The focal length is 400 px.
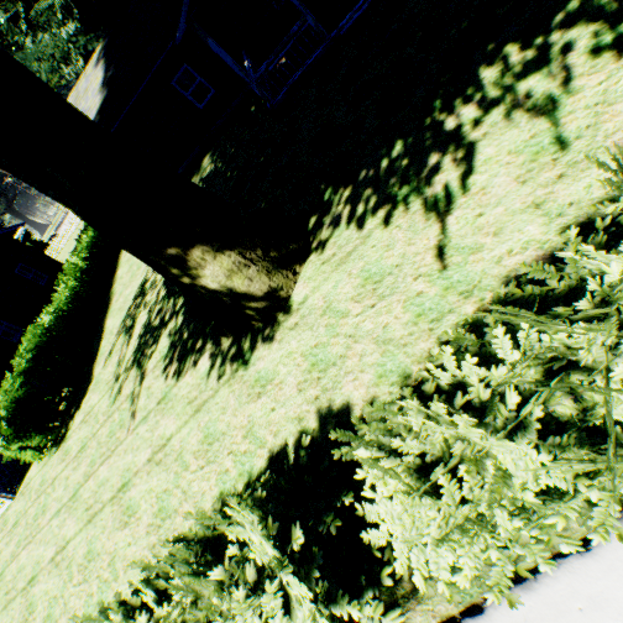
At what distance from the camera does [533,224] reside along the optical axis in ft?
15.1

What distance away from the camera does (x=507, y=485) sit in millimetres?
3047

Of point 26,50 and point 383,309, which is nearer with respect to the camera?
point 383,309

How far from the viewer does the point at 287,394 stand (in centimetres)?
612

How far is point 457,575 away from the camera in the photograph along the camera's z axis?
329 centimetres

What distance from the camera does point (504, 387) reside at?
10.6ft

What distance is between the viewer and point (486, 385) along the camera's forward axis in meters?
3.65

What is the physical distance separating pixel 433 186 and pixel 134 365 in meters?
9.39

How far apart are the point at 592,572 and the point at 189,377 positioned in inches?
283

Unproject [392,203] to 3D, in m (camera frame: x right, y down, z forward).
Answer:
(1.29, -1.77, 6.45)

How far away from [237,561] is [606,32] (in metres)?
7.51

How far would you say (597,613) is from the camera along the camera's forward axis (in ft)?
9.57

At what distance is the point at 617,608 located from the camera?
113 inches

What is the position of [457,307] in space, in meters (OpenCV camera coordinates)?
(1.69, -0.07, 4.78)

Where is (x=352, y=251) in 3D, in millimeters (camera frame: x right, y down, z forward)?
(663, -1011, 6594)

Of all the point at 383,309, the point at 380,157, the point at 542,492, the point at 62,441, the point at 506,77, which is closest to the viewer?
the point at 542,492

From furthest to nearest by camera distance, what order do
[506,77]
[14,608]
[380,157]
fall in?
1. [14,608]
2. [380,157]
3. [506,77]

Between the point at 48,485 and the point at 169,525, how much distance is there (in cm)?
762

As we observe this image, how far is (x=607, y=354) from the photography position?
2955mm

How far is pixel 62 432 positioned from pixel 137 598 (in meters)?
9.95

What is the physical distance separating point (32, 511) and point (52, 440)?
1.99 metres

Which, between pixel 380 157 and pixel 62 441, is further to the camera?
pixel 62 441

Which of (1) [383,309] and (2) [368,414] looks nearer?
(2) [368,414]
